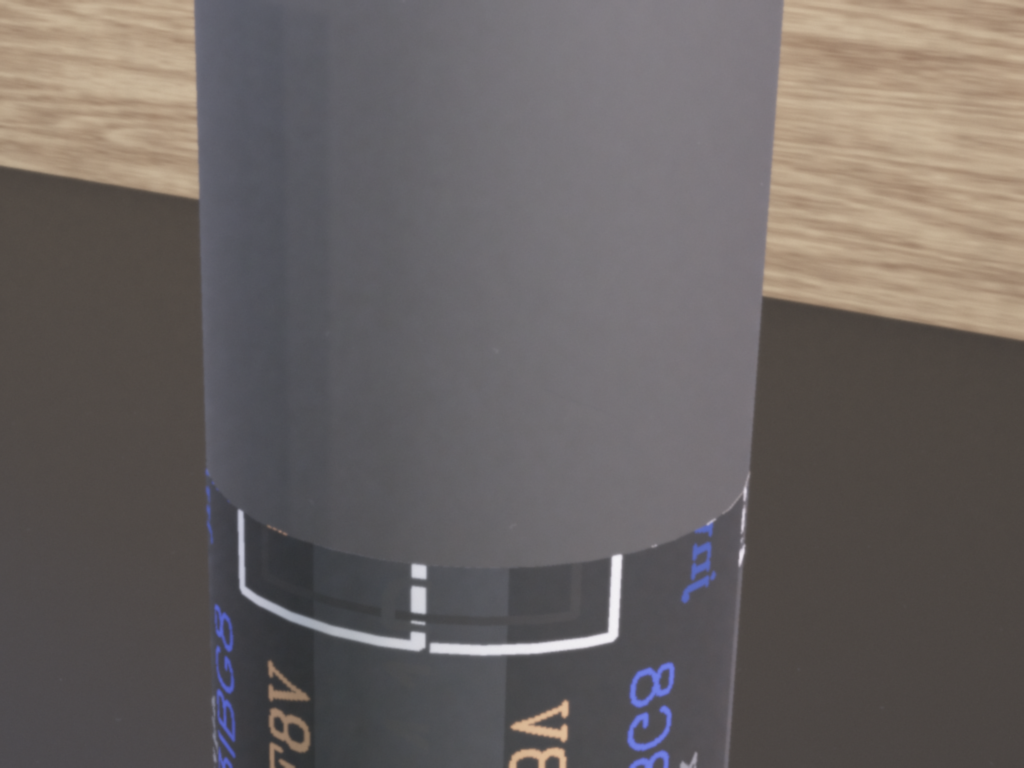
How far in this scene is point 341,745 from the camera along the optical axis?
295 millimetres

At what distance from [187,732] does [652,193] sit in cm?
164.4

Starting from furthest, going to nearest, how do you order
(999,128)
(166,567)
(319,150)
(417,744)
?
(999,128) > (166,567) > (417,744) > (319,150)

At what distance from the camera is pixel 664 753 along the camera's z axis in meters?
0.304

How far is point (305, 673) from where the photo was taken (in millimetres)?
295

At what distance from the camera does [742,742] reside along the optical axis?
185.2 centimetres

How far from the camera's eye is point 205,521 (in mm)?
2294

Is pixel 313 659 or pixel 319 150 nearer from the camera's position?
pixel 319 150

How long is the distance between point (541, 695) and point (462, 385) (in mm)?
50

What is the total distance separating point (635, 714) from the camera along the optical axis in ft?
0.975

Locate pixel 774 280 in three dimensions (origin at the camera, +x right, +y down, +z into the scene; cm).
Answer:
(42.3, -16.7, 317.7)

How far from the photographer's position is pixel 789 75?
306.4 centimetres

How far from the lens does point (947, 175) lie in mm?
2994

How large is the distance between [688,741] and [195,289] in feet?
9.480

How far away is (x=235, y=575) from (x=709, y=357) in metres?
0.080

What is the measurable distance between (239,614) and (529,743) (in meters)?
0.050

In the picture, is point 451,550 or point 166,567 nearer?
point 451,550

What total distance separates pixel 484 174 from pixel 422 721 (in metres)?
0.083

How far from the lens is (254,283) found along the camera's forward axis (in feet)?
0.921

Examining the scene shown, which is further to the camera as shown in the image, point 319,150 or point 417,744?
point 417,744

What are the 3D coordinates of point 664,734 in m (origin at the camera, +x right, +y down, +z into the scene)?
(0.023, 0.054, 0.303)

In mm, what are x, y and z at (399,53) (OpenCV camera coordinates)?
(-15, -43, 257)

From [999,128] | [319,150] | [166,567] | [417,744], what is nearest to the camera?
[319,150]
